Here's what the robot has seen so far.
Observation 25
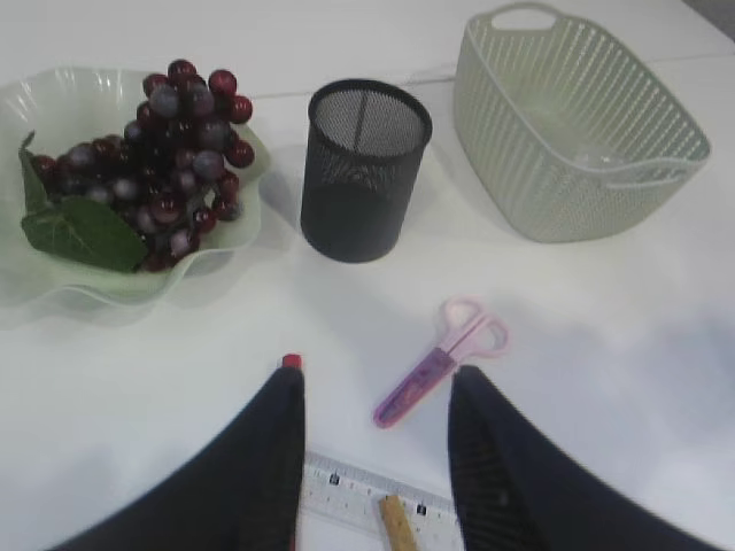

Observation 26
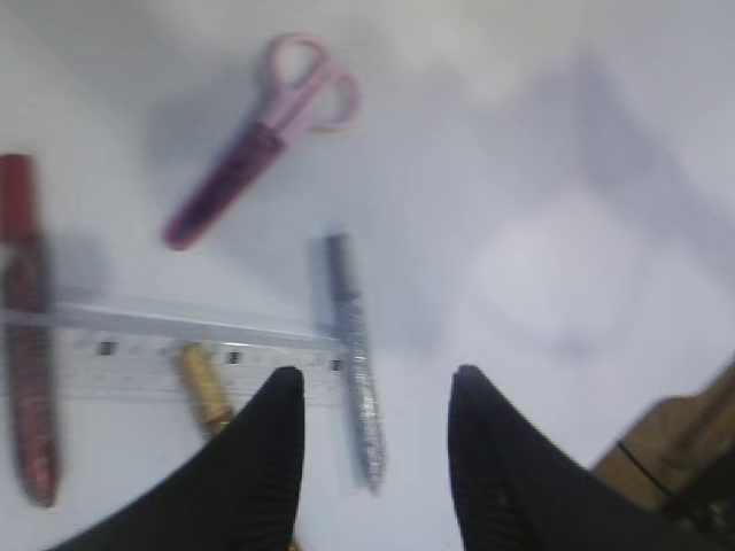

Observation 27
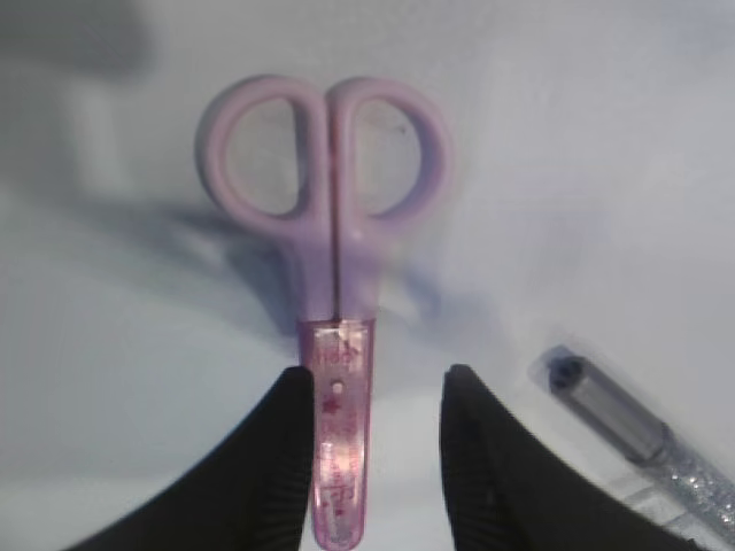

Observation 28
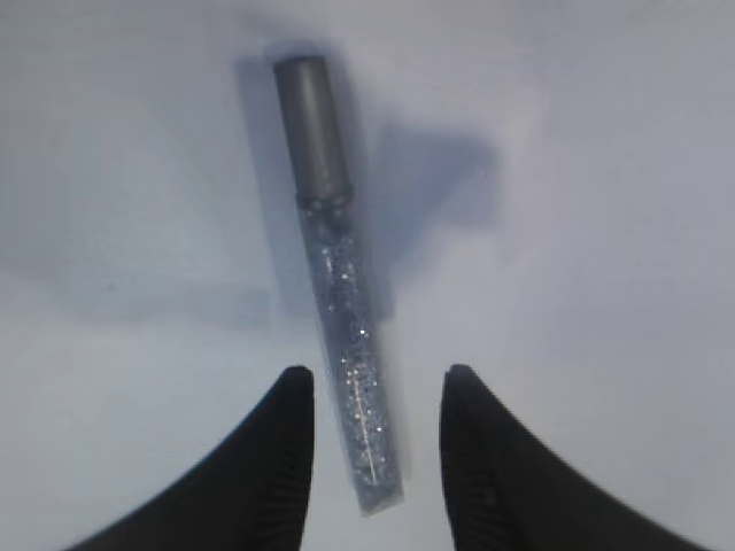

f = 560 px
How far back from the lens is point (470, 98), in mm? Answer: From where the picture was taken, point (470, 98) is about 133mm away.
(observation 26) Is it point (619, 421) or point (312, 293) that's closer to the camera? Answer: Looking at point (619, 421) and point (312, 293), what sits nearer the lens is point (312, 293).
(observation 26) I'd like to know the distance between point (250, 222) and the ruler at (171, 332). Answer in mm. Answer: As the crow flies, point (250, 222) to the ruler at (171, 332) is 61mm.
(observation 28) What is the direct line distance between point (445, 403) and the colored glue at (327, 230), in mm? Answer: The vector from point (445, 403) to the colored glue at (327, 230) has a length of 50mm.
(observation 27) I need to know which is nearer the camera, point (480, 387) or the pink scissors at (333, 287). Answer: Point (480, 387) and the pink scissors at (333, 287) differ in depth, and the closer of them is point (480, 387).
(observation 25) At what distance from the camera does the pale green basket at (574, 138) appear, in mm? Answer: The pale green basket at (574, 138) sits 562mm from the camera.
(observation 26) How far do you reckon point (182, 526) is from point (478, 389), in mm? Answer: A straight line from point (182, 526) to point (478, 389) would be 58mm long.
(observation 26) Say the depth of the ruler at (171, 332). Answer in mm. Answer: The distance between the lens and the ruler at (171, 332) is 240mm.
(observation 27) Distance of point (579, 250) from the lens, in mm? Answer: The range from the camera to point (579, 250) is 137mm.
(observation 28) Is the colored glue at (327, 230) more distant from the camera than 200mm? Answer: nope
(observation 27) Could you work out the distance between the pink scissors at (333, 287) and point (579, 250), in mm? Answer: The distance of the pink scissors at (333, 287) from point (579, 250) is about 60mm.
